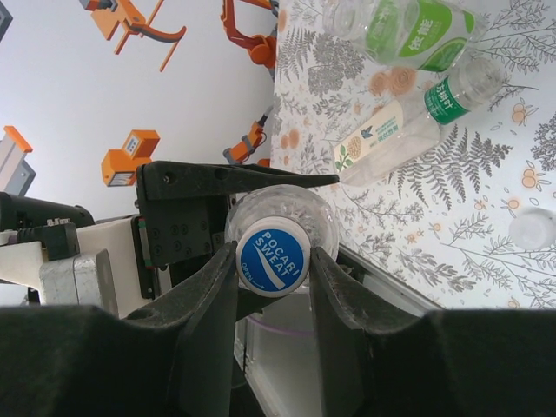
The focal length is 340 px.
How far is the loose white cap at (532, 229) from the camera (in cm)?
30.9
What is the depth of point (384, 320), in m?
0.069
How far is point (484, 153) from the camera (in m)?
0.337
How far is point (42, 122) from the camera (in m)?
0.621
